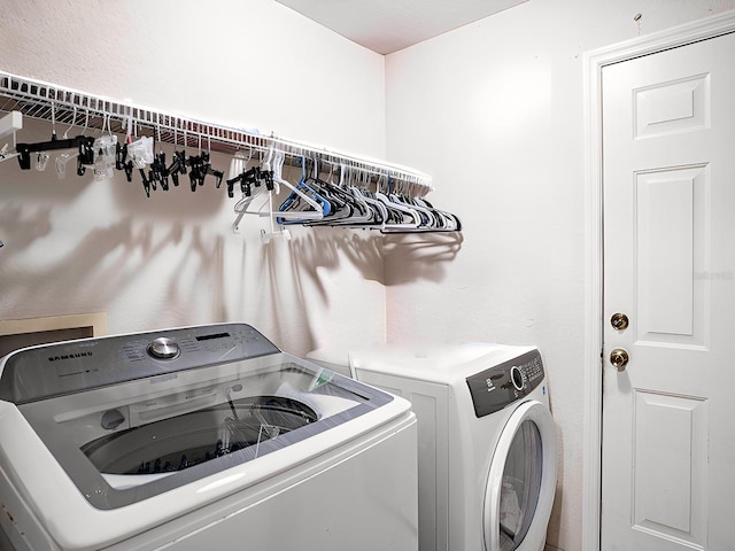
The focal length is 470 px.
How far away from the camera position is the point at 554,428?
1.94 m

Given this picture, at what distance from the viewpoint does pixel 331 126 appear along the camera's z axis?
234 cm

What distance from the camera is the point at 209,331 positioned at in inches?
59.8

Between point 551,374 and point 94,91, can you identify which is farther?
point 551,374

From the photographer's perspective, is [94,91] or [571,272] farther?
[571,272]

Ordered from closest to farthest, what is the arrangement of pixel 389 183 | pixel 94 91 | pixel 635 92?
pixel 94 91 < pixel 635 92 < pixel 389 183

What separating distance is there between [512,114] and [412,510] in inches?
69.5

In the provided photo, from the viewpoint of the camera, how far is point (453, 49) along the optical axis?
7.77ft

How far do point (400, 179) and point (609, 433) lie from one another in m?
1.46

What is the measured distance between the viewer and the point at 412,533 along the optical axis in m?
1.23

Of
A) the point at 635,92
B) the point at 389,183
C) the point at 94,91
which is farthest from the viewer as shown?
the point at 389,183

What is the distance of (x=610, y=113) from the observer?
193 centimetres

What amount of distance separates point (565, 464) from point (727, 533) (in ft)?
1.89

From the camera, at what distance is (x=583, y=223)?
198 cm

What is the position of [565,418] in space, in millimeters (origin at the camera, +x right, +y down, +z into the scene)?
(875, 631, 2055)

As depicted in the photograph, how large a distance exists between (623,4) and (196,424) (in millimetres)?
2177

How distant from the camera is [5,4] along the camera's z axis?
133cm

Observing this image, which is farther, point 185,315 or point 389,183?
point 389,183

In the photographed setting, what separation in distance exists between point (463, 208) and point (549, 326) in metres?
0.72

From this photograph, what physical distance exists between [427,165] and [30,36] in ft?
5.67

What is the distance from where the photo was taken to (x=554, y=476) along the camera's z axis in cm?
193

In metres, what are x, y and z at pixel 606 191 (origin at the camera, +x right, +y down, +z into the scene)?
(1.00, -0.35, 1.95)

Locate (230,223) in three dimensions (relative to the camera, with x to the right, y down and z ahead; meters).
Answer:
(-0.56, -0.21, 1.89)
